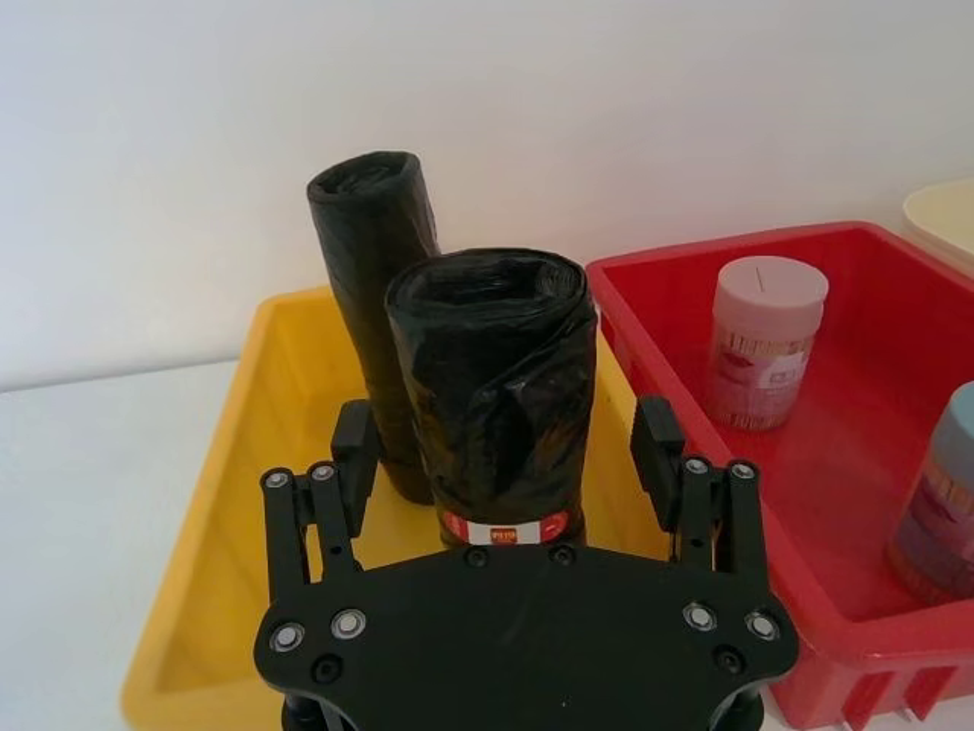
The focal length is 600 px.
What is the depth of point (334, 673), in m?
0.085
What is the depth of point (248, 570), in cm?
25.3
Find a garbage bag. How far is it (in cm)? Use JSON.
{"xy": [496, 366], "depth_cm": 13.4}
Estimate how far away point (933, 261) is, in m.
0.343
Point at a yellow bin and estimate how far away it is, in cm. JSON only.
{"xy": [229, 486], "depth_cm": 25.0}
